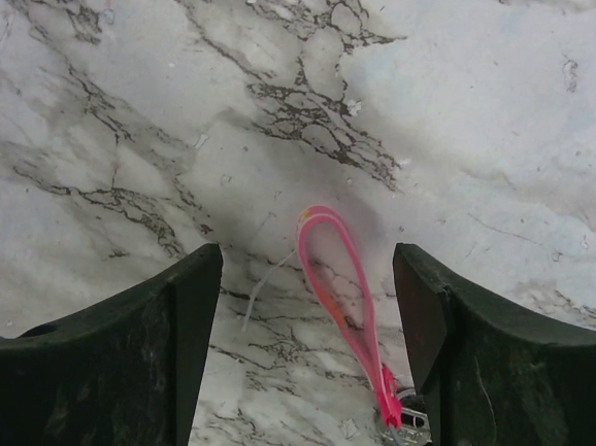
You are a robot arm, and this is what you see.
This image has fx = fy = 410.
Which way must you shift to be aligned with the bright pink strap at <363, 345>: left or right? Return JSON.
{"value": "right"}

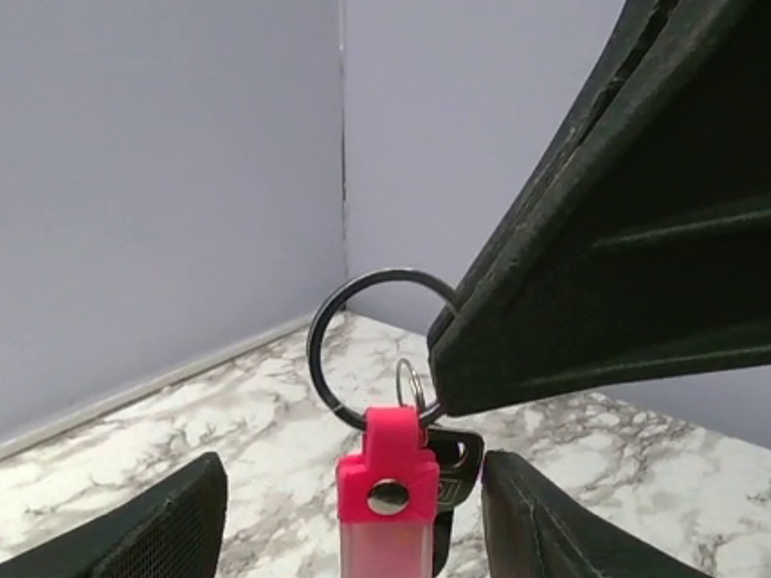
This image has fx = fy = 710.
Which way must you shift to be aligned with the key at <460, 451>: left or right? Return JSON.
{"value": "right"}

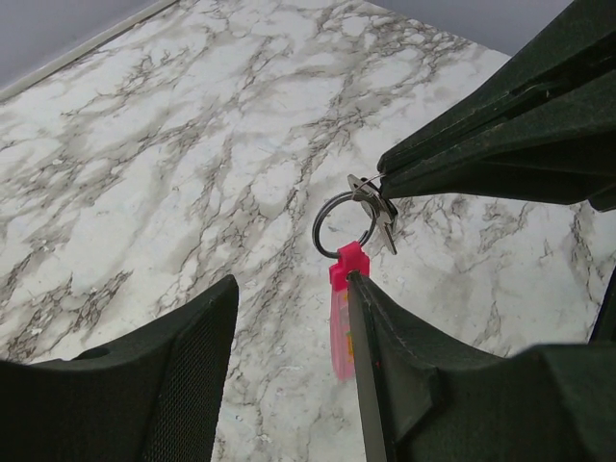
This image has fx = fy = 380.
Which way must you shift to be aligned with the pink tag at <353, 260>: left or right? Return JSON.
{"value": "right"}

